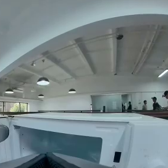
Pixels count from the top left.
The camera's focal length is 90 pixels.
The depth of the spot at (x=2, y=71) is 181.5 centimetres.
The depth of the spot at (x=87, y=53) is 407.9 centimetres.
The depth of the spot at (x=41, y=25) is 158.3 centimetres.
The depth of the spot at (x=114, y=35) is 295.8 centimetres.
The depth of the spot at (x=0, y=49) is 206.6 centimetres.
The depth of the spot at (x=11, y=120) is 20.9 centimetres.
